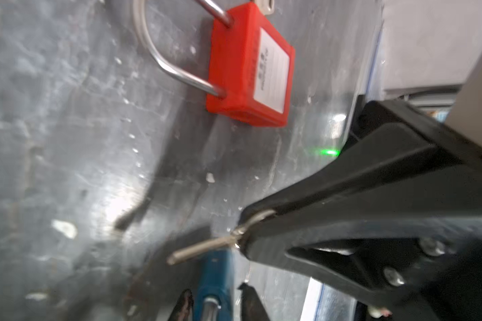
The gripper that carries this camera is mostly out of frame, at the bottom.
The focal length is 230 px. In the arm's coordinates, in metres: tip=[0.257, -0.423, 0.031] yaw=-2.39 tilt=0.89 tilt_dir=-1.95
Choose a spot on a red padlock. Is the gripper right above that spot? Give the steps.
Red padlock: pixel (247, 88)
Going straight down, the gripper lands at: (216, 304)
Error right in the picture ≈ 0.013 m
Error up in the picture ≈ 0.083 m
Picture right, in the arm's axes = (cos(yaw), sin(yaw)) = (cos(-2.39), sin(-2.39)) = (-0.731, -0.683)
Picture up, in the arm's axes = (-sin(yaw), cos(yaw)) = (0.683, -0.731)
Move = error right × picture right + error up × picture up = 0.013 × (-0.731, -0.683) + 0.083 × (0.683, -0.731) = (0.047, -0.070) m
Goal = tip + move = (0.257, -0.423) + (0.047, -0.070) = (0.304, -0.493) m
Length of the move = √(0.047² + (-0.070)²) = 0.084 m
Lined up (within 0.02 m)? 0.084 ≥ 0.02, so no
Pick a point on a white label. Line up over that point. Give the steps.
White label: pixel (271, 73)
Going straight down, the gripper lands at: (216, 304)
Error right in the picture ≈ 0.033 m
Error up in the picture ≈ 0.092 m
Picture right, in the arm's axes = (cos(yaw), sin(yaw)) = (cos(-2.39), sin(-2.39)) = (-0.731, -0.683)
Picture up, in the arm's axes = (-sin(yaw), cos(yaw)) = (0.683, -0.731)
Move = error right × picture right + error up × picture up = 0.033 × (-0.731, -0.683) + 0.092 × (0.683, -0.731) = (0.039, -0.090) m
Goal = tip + move = (0.257, -0.423) + (0.039, -0.090) = (0.296, -0.513) m
Length of the move = √(0.039² + (-0.090)²) = 0.098 m
Lined up already (within 0.02 m)? 0.098 ≥ 0.02, so no
